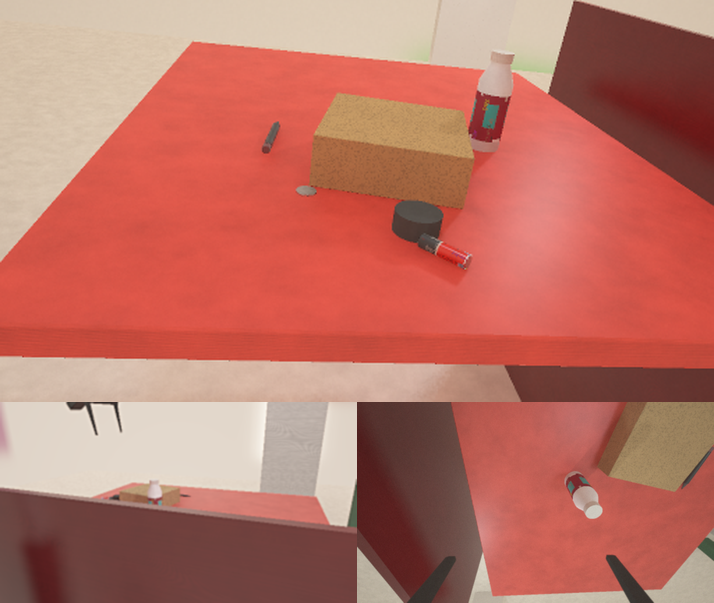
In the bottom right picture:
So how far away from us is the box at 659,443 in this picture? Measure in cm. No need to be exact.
29 cm.
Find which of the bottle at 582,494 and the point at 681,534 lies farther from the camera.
The point at 681,534.
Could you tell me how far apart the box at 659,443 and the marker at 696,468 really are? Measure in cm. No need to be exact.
19 cm.
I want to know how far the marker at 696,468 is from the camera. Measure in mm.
383 mm.
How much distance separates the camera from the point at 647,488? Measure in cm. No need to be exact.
42 cm.
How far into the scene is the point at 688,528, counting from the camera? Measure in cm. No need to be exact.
51 cm.
